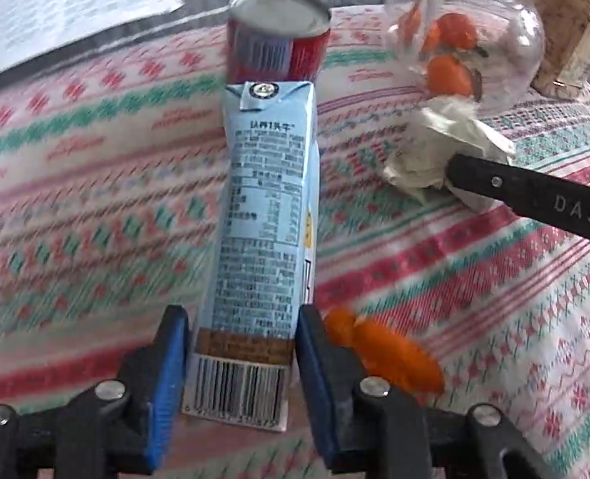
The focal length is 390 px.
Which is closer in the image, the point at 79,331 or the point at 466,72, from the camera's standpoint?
the point at 79,331

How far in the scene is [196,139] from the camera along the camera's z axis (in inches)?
8.64

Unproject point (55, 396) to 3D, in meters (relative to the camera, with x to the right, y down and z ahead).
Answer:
(-0.108, 0.076, 0.143)

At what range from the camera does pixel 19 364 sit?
0.145 meters

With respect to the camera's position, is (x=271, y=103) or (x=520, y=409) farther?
(x=520, y=409)

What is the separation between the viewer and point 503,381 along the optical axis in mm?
171

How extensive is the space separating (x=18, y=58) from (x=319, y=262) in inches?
9.67

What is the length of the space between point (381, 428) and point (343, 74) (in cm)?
24.8

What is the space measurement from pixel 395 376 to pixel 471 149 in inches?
4.94

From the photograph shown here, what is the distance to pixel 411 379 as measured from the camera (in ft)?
0.526

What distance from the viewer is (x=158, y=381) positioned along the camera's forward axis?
0.078 metres

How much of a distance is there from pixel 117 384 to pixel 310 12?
174 millimetres

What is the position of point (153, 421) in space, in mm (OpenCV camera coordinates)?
(-28, 38, 69)

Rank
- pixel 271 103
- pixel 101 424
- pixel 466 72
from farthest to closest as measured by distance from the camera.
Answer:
pixel 466 72 → pixel 271 103 → pixel 101 424

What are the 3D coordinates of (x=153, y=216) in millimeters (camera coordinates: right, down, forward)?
(-74, -12, 193)

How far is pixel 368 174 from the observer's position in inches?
8.76

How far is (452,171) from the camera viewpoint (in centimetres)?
19.9

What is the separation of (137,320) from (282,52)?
141 mm

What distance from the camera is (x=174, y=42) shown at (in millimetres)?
246

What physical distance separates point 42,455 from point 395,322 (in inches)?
6.35

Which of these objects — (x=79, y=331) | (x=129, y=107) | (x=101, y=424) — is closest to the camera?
(x=101, y=424)

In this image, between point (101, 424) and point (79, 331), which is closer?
point (101, 424)

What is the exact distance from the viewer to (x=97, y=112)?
217 mm
